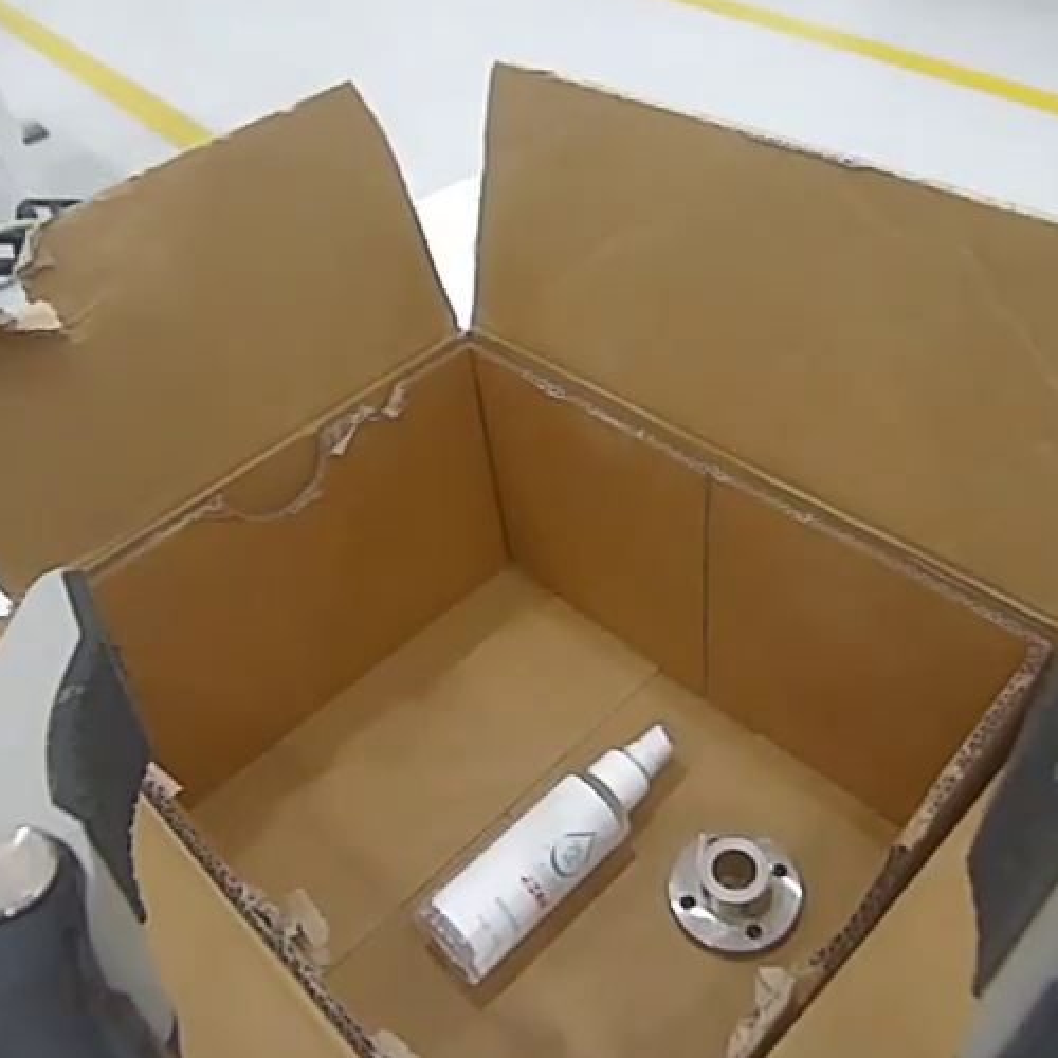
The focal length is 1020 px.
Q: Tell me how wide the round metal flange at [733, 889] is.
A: roughly 58 mm
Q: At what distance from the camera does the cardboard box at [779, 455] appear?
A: roughly 393 mm
